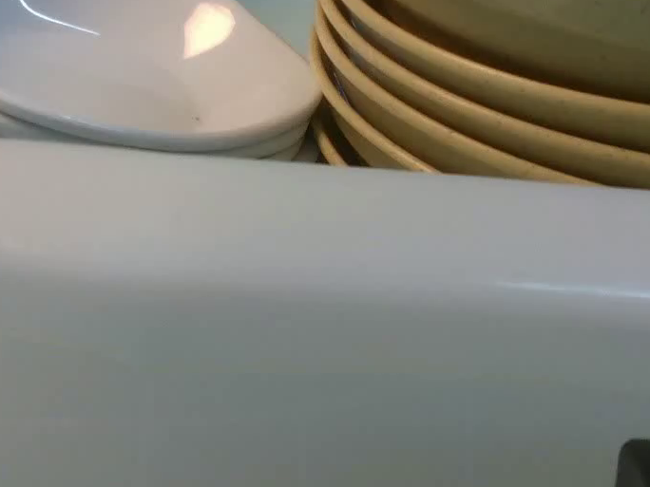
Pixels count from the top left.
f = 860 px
camera to pixel (636,430) distance pls
1) 5.5 cm
2) 11.1 cm
3) 15.8 cm
4) 7.8 cm
3)
Is it pixel (334,104) or pixel (30,133) that's closer to the camera?
1) pixel (30,133)
2) pixel (334,104)
1)
Pixel (309,143) and pixel (644,464): which of them is farther from the lens?
1) pixel (309,143)
2) pixel (644,464)
1)
At what distance from the camera does pixel (211,140) appear?
1) 36.0 cm
2) 24.1 cm
3) 10.7 cm
4) 16.1 cm
2)
Camera distance of pixel (284,100)?
1) 27.3 cm
2) 57.9 cm
1)
